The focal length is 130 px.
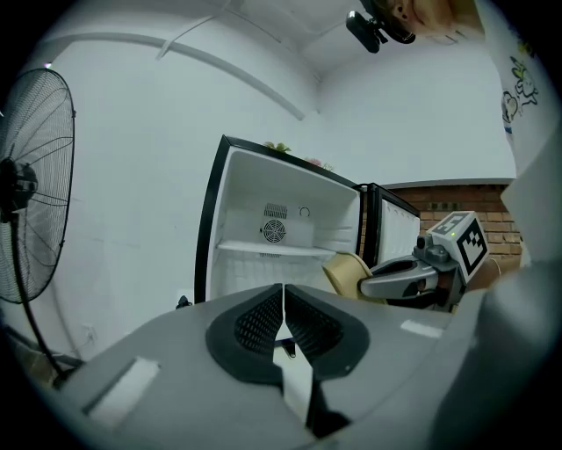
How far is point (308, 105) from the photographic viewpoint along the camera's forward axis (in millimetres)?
1010

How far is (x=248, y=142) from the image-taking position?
241 millimetres

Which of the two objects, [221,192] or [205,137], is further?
[205,137]

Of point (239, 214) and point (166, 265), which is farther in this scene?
point (166, 265)

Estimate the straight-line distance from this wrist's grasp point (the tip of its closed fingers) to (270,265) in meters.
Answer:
0.380

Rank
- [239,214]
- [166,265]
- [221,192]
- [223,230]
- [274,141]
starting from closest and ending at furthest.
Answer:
1. [221,192]
2. [223,230]
3. [239,214]
4. [166,265]
5. [274,141]

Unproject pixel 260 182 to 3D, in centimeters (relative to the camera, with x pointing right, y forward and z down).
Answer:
(-6.4, 37.1, -11.6)

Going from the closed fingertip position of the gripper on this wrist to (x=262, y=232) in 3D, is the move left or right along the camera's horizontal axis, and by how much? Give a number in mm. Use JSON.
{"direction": "left", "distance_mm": 79}

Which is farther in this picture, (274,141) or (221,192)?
(274,141)

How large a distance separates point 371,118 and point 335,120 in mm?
342

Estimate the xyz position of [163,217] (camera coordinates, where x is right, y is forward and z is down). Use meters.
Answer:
(-0.533, 0.477, -0.021)

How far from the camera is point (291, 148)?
2.966 ft

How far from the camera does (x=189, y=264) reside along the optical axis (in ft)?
1.741

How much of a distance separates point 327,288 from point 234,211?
41.3cm

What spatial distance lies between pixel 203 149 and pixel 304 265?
0.741 m

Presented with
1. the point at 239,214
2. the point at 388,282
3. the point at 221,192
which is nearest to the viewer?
the point at 388,282

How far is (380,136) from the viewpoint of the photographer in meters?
0.668

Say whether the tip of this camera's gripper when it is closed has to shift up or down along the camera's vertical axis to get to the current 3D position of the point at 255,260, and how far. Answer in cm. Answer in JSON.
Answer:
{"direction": "down", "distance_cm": 8.2}

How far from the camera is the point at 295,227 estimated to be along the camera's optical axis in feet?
1.668

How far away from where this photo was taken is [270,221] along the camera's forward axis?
468 mm

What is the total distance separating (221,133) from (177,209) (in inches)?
18.67

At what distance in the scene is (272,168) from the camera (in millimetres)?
290

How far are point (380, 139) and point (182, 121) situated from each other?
1.176 m

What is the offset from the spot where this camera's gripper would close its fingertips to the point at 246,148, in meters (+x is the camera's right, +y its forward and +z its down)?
(-0.080, 0.130, -0.200)

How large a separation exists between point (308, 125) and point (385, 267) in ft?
4.093

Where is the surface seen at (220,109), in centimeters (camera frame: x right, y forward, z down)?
(-36.6, 60.0, -66.9)

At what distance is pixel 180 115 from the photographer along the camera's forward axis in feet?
1.532
